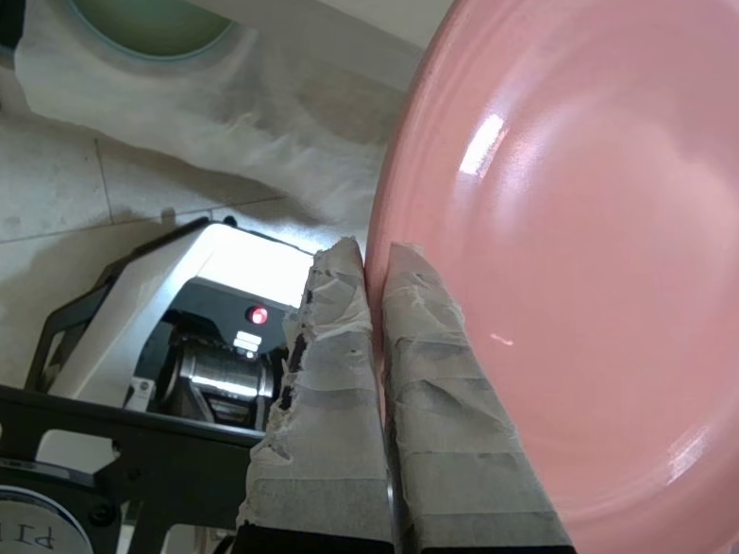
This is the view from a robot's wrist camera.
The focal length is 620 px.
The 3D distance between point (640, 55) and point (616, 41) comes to 0.010 m.
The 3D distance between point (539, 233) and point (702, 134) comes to 0.060 m.
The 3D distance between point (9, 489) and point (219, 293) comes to 0.699 m.
